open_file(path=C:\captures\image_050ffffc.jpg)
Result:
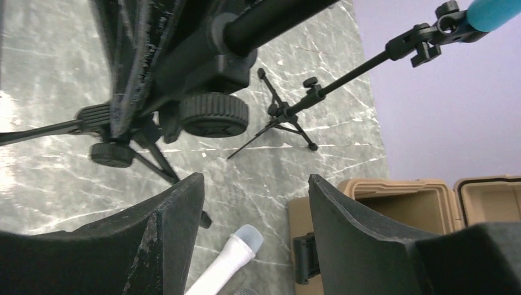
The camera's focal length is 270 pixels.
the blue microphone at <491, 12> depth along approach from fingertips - 145 millimetres.
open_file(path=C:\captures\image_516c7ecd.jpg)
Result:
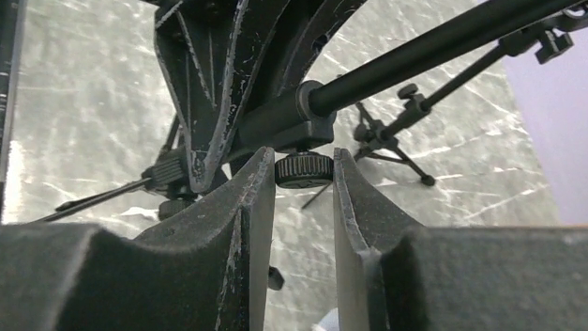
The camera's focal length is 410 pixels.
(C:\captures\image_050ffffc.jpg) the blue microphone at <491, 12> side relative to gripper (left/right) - Right.
